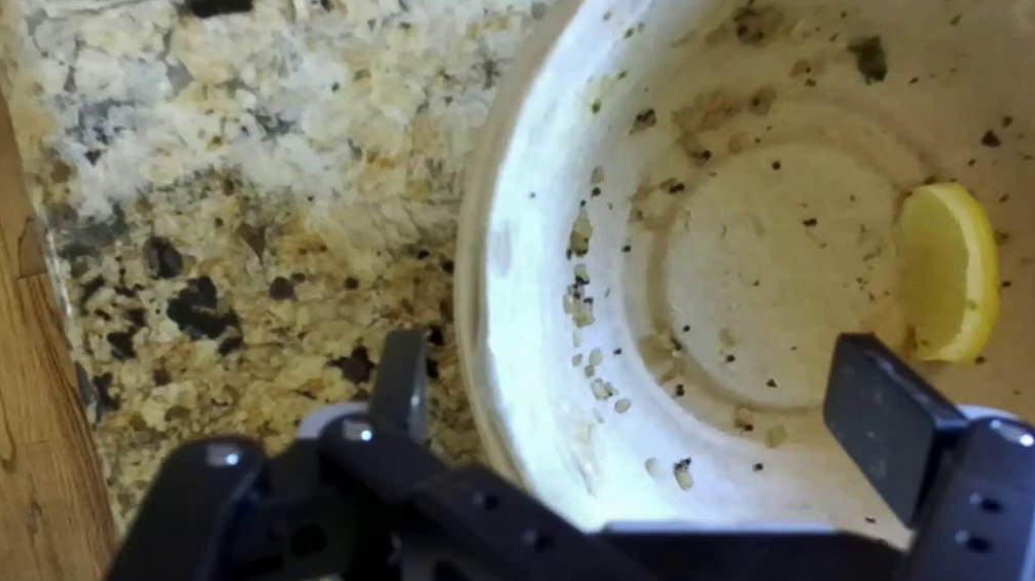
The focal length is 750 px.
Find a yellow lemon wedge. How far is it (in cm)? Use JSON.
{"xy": [949, 296], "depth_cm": 21.8}
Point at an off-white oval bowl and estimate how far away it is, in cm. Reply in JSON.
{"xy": [765, 75], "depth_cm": 21.4}
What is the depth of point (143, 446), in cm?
23.4
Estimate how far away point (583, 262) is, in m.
0.211
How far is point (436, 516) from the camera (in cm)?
9.6
